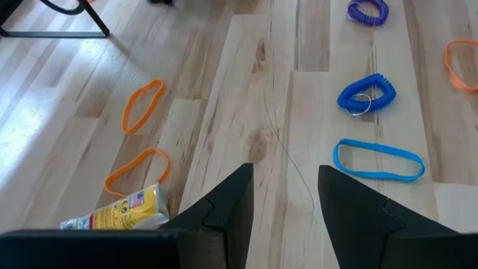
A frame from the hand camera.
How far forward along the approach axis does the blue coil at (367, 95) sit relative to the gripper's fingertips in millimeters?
168 mm.

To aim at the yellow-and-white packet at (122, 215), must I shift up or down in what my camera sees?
Down.

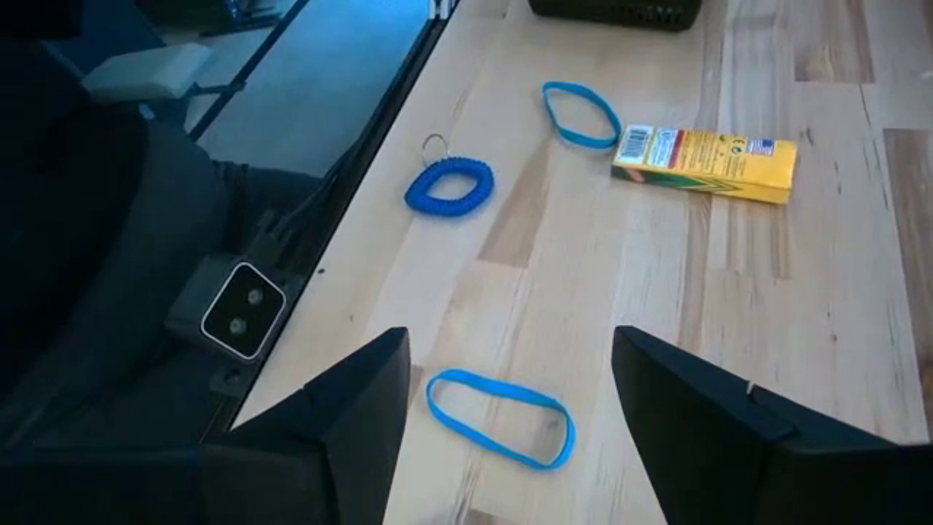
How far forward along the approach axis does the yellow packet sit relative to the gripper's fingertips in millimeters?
178 mm.

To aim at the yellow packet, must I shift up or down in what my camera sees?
Up.

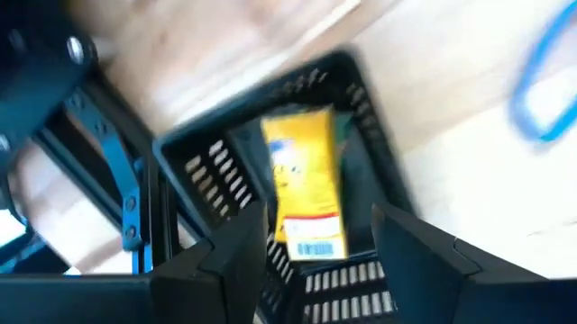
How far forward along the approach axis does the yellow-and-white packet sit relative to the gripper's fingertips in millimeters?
58 mm.

